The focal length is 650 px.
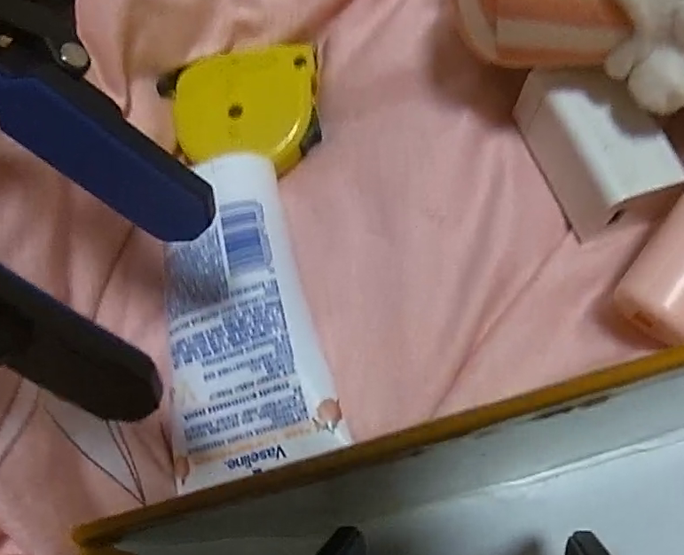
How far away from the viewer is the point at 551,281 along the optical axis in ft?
0.705

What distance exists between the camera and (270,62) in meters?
0.252

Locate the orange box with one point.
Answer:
(656, 369)

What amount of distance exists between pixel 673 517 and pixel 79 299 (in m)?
0.208

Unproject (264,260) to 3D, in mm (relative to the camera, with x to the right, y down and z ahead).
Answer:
(-26, -6, 222)

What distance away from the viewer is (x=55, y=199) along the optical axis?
21.4cm

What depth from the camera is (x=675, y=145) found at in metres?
0.206

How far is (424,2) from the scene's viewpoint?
10.02 inches

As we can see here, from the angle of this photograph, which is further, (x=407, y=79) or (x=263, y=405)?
(x=407, y=79)

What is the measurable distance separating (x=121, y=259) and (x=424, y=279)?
0.367 feet

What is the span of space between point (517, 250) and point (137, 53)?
0.163m

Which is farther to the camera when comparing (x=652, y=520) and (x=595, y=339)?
(x=595, y=339)

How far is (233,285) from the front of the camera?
0.718 ft

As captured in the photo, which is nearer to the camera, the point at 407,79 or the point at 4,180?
the point at 4,180

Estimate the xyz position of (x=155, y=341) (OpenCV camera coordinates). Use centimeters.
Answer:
(-6.6, 2.1, 22.7)

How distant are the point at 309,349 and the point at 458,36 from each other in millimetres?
133

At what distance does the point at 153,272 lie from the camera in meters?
0.236

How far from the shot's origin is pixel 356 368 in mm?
225
